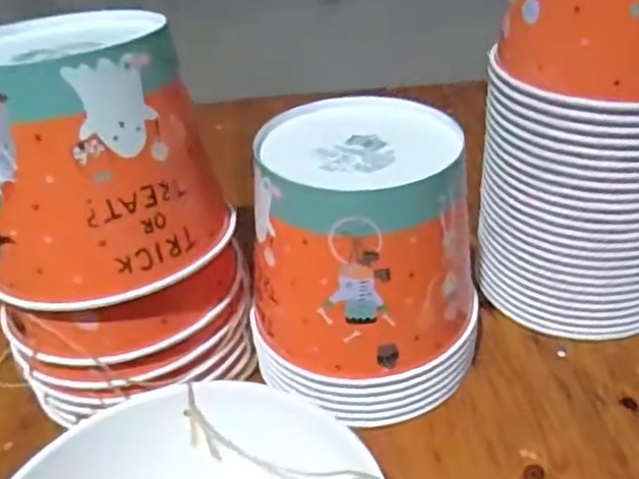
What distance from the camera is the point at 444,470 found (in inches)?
16.47

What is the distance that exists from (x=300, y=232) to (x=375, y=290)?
5.7 cm

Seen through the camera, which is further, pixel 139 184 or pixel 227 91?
pixel 227 91

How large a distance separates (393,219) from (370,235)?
0.02 m

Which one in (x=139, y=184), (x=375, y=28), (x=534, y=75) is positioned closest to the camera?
(x=139, y=184)

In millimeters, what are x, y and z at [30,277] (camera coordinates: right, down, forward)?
(-164, 22, 393)

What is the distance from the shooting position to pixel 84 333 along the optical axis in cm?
41.3

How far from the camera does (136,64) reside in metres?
0.37

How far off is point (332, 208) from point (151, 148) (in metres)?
0.11

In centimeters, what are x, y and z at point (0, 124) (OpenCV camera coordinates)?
(-16.4, -5.9, 36.0)

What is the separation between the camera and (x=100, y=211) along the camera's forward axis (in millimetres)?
375

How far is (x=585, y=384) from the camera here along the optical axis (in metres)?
0.47

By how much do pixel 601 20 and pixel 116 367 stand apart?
361 millimetres

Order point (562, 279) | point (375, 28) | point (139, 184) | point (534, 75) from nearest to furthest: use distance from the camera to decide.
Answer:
point (139, 184) < point (534, 75) < point (562, 279) < point (375, 28)

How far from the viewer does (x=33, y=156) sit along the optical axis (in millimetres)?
357

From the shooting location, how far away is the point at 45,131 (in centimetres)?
35.5

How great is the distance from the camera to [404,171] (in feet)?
1.29

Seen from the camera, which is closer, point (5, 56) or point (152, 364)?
point (5, 56)

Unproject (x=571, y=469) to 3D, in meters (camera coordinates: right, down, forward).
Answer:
(0.159, 0.145, 0.410)

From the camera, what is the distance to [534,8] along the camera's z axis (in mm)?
410

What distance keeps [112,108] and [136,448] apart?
0.18m

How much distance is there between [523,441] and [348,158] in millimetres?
218
